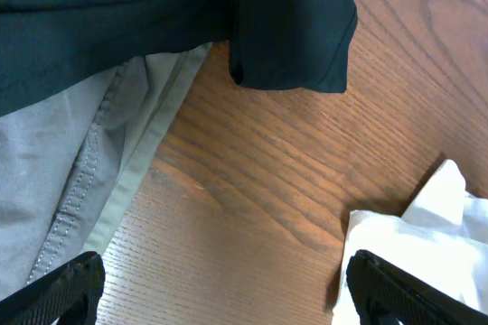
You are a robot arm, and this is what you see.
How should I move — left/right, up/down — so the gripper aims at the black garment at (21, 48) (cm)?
left: 10.0, up: 6.0
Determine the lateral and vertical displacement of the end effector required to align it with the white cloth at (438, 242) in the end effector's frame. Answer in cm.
right: 19.4, down: 11.1
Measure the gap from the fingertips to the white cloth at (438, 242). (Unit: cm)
26.2
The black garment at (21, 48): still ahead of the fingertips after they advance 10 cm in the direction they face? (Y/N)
N
